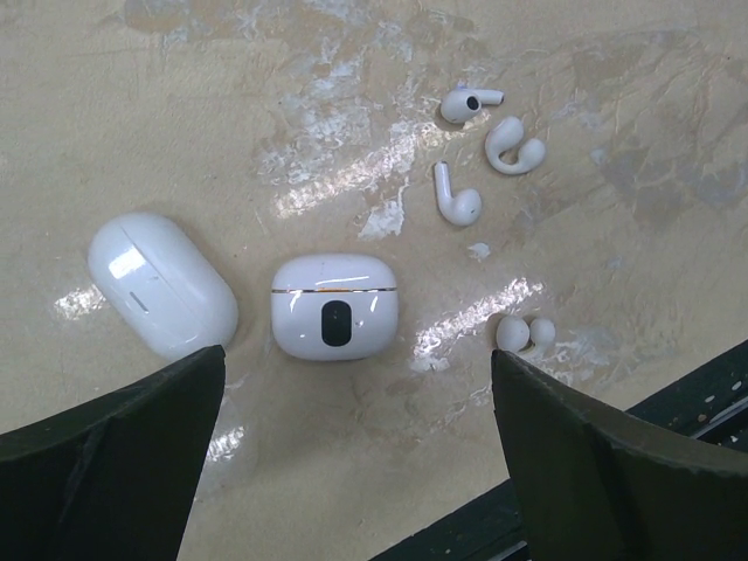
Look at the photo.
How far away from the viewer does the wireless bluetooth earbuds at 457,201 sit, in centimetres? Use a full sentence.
Seen from the camera, the wireless bluetooth earbuds at 457,201 lies at a depth of 20.4 centimetres.
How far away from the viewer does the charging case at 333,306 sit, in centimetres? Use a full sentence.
Seen from the camera, the charging case at 333,306 lies at a depth of 18.5 centimetres.
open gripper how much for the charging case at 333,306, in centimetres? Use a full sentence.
The charging case at 333,306 has a width of 5.2 centimetres.
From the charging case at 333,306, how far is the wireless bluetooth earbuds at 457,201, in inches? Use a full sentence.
The charging case at 333,306 and the wireless bluetooth earbuds at 457,201 are 2.9 inches apart.
